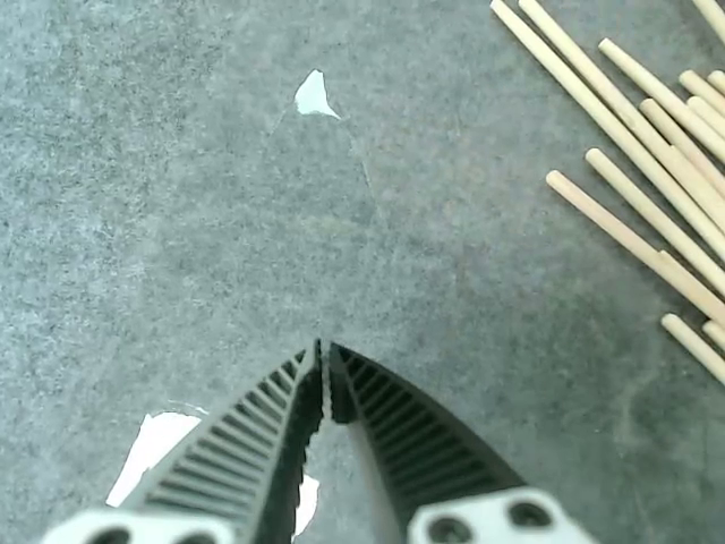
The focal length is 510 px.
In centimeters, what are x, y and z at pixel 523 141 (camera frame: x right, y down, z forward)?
(6.4, -5.1, 20.0)

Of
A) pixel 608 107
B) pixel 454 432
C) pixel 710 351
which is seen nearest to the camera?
pixel 454 432

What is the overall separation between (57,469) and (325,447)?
103mm

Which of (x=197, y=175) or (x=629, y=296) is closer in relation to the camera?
(x=629, y=296)

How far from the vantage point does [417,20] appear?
0.21 meters

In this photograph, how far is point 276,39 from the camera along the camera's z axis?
21.8cm

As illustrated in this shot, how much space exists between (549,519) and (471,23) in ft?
0.64

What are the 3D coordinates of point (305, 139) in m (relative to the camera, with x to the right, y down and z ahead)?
(-0.023, -0.054, 0.209)

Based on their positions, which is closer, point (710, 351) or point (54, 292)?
point (710, 351)

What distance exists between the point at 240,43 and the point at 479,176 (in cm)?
11.6

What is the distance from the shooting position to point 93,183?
0.704ft

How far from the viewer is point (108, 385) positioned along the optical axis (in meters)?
0.20

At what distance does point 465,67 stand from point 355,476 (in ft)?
0.54

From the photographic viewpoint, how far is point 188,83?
0.22m

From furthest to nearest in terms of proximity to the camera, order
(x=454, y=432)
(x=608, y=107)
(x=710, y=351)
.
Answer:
(x=608, y=107), (x=710, y=351), (x=454, y=432)

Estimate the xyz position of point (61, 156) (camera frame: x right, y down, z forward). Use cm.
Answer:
(-12.7, -4.9, 21.8)

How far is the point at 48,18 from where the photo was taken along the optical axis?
231 mm

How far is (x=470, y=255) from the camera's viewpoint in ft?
0.64

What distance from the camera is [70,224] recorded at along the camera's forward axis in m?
0.21

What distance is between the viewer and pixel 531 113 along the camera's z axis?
0.661ft

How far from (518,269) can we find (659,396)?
65mm

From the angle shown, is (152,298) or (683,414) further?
(152,298)

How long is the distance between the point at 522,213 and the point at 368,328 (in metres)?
0.07
